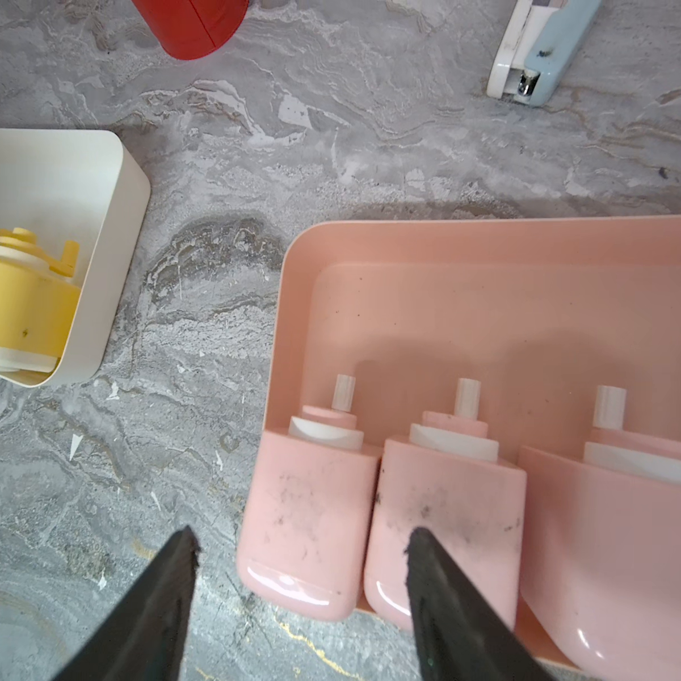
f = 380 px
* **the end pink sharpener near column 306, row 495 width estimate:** 0.052 metres
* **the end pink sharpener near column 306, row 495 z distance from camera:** 0.157 metres
